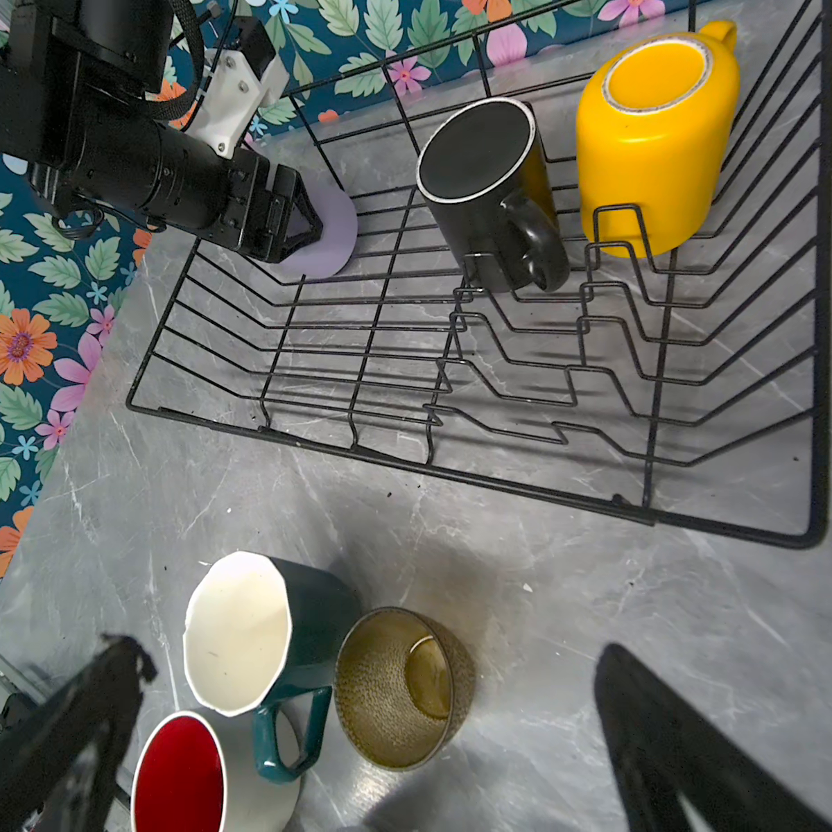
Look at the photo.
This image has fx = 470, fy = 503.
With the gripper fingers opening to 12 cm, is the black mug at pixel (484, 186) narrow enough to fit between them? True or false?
true
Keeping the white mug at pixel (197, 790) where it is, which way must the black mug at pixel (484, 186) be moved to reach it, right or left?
left
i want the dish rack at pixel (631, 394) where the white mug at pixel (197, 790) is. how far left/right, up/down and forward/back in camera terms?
left: 30.2 cm, then down: 26.5 cm, then forward: 1.3 cm
